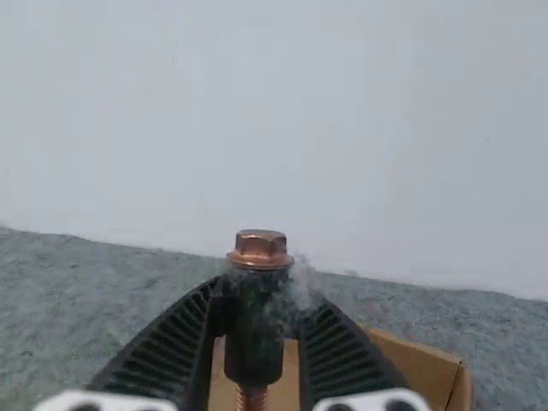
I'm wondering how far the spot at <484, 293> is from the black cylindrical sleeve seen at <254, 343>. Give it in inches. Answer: Roughly 12.1 in
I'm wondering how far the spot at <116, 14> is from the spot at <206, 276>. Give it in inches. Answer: Roughly 9.7 in
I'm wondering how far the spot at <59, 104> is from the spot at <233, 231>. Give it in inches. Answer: Roughly 8.1 in
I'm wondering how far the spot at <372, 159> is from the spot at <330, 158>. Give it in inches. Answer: Roughly 1.4 in
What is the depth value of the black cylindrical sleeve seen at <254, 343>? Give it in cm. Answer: Roughly 11.2 cm
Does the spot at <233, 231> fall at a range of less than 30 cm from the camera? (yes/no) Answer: No
